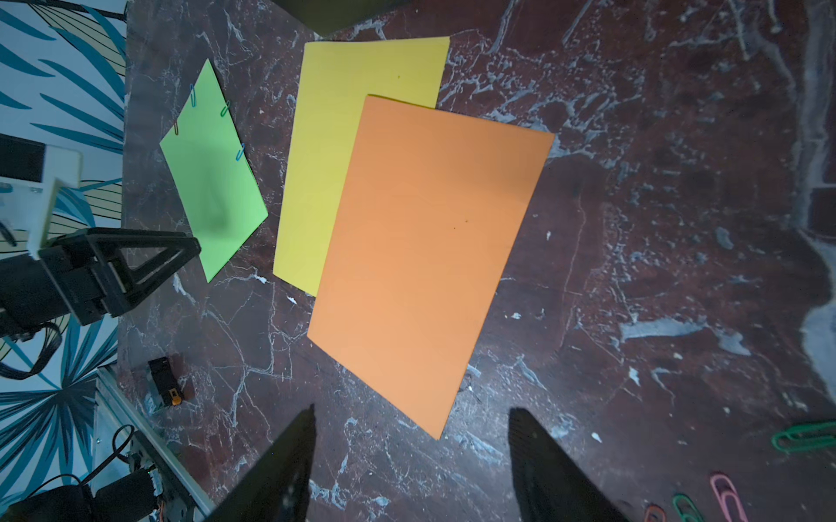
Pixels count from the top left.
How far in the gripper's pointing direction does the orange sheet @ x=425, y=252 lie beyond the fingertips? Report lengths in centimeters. 13.4 centimeters.
